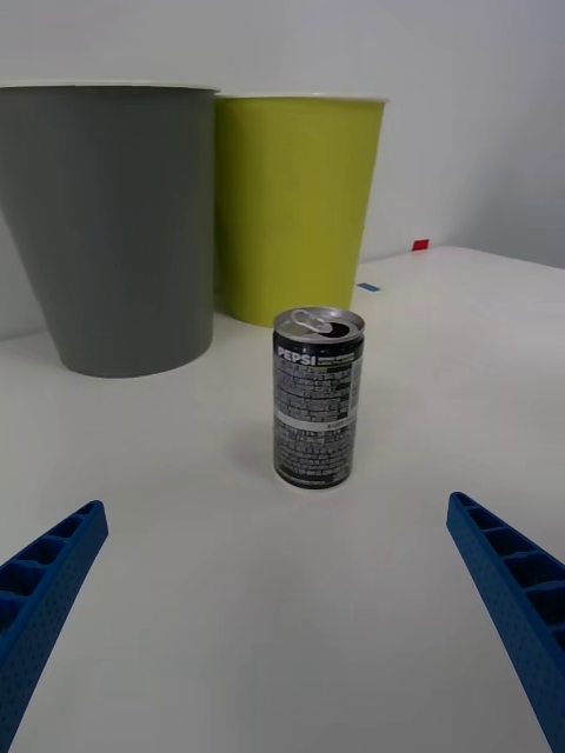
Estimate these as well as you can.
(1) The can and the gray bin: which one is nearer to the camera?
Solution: Pretty sure it's the can.
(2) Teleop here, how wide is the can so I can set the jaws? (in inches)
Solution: Approximately 1.9 in.
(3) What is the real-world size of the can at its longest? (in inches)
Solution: Best guess, 4.4 in.
